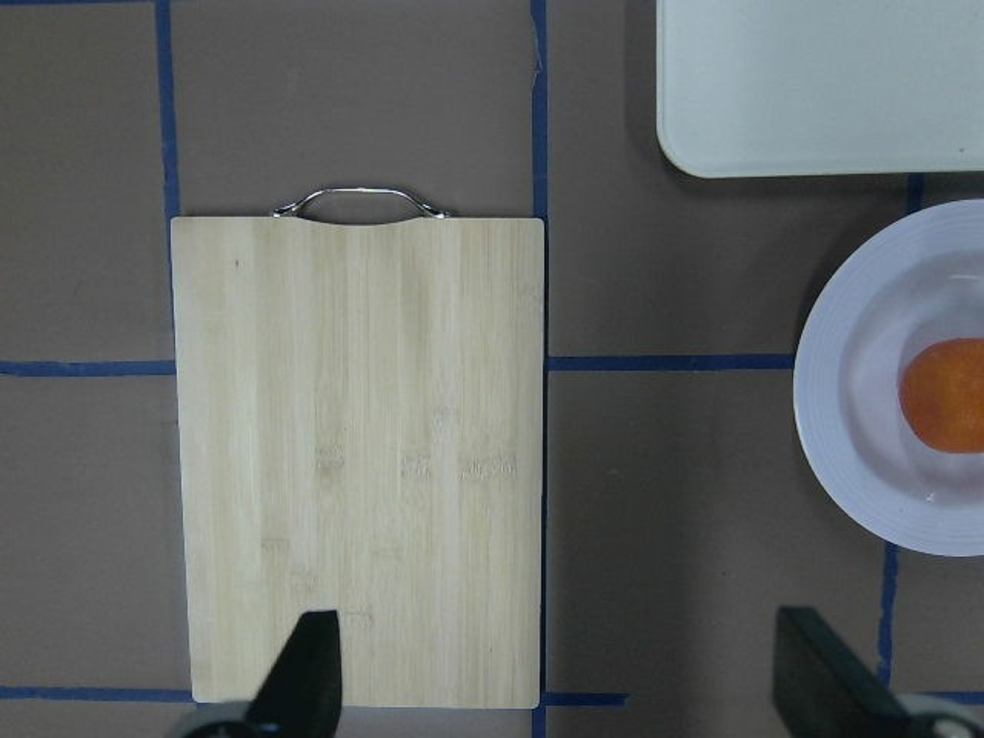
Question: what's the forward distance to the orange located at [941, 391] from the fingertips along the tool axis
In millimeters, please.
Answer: The orange located at [941, 391]: 266 millimeters.

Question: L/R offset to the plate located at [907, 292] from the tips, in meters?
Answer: I'd say 0.245 meters right.

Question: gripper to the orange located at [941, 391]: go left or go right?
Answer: Pretty sure it's right.

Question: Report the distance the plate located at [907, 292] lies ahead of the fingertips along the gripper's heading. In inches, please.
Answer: The plate located at [907, 292]: 11.9 inches.

